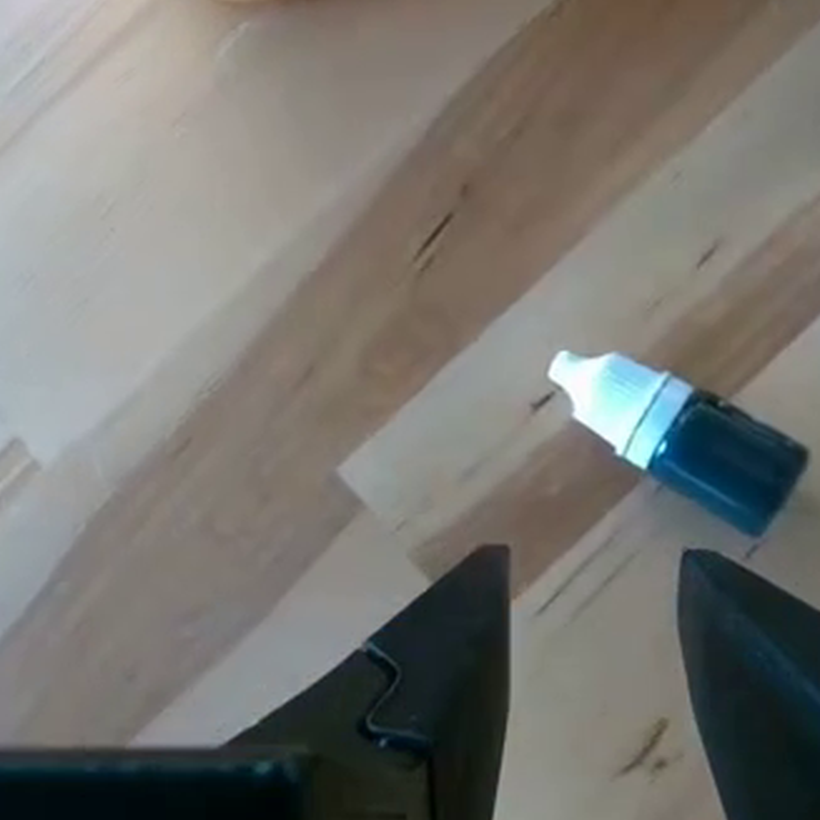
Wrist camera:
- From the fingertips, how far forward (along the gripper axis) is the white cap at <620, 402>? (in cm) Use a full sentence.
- For the fingertips to be even with the white cap at <620, 402>, the arm must advance 4.4 cm.
